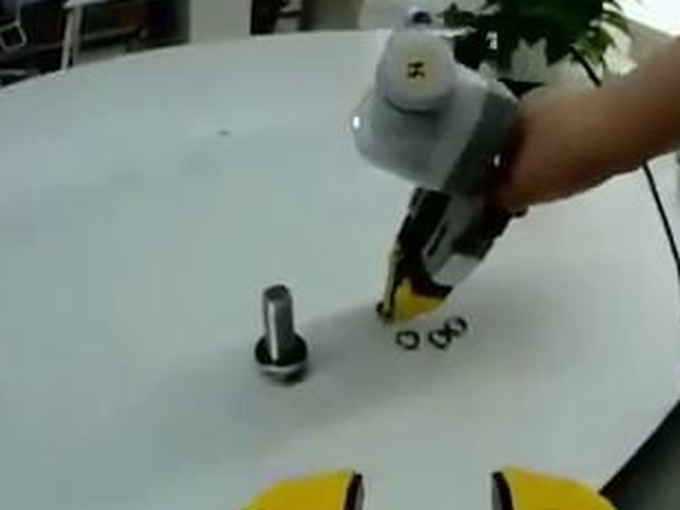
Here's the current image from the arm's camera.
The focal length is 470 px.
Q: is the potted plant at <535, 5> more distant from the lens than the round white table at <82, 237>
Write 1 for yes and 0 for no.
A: 1
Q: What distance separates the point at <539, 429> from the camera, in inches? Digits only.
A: 11.0
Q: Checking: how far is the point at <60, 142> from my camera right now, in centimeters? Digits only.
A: 59.7
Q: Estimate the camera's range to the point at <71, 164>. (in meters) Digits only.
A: 0.541
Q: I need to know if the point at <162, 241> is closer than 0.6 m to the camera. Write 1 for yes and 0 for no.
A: 1
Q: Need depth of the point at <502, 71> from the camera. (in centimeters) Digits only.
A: 85.1
